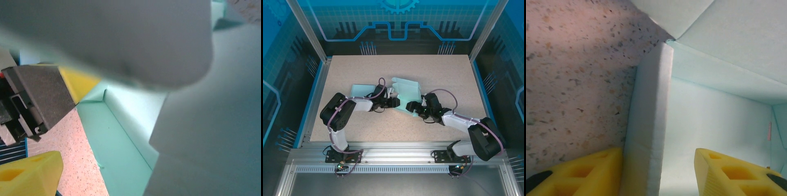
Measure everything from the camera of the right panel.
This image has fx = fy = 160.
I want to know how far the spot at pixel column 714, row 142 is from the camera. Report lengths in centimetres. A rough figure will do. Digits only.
16
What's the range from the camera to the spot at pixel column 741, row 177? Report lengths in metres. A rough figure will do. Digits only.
0.07
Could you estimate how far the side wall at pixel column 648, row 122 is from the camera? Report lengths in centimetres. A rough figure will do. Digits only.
8
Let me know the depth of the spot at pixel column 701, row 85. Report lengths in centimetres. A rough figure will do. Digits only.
16
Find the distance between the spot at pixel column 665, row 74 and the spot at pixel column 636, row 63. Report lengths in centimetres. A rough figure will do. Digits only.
4
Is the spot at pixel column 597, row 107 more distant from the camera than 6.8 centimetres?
Yes
